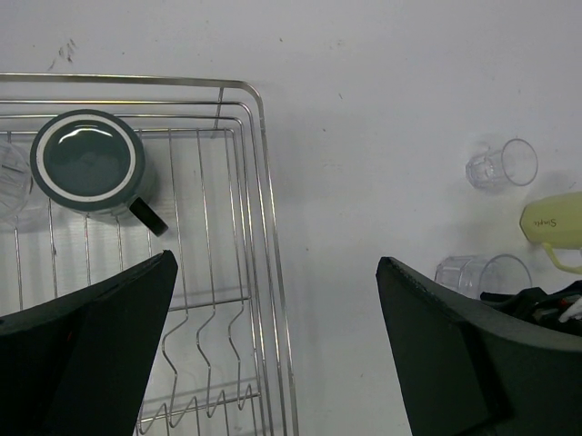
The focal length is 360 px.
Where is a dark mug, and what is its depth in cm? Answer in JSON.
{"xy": [89, 163], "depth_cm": 27.8}
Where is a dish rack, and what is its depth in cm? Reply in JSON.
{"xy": [221, 379], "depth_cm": 40.7}
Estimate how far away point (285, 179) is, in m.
0.44
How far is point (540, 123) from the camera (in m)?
0.58
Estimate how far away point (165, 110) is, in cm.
40.7
